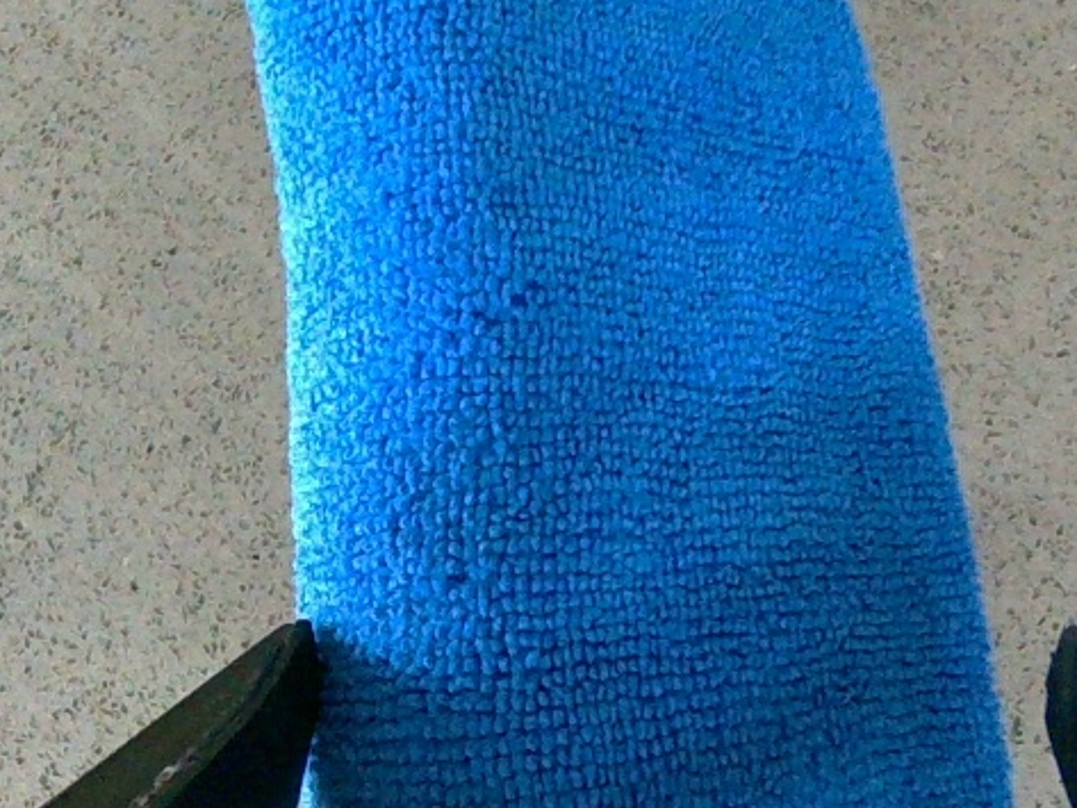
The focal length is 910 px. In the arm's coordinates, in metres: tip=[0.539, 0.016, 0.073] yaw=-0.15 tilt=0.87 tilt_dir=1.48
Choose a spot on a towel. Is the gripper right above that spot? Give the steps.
Towel: pixel (661, 743)
Going straight down, the gripper lands at: (671, 662)
Gap right in the image: about -0.001 m
Gap up in the image: about -0.008 m
Image right, in the arm's axes = (cos(yaw), sin(yaw)) = (cos(-0.15), sin(-0.15)) = (0.989, -0.149)
Image up, in the arm's axes = (-sin(yaw), cos(yaw)) = (0.149, 0.989)
Move = gap right * image right + gap up * image up = -0.001 * (0.989, -0.149) + (-0.008) * (0.149, 0.989) = (-0.002, -0.008) m
Goal = tip + move = (0.539, 0.016) + (-0.002, -0.008) = (0.537, 0.008) m
Distance to move = sqrt((-0.002)^2 + (-0.008)^2) = 0.008 m
Lined up (within 0.02 m)? 0.008 < 0.02, so yes
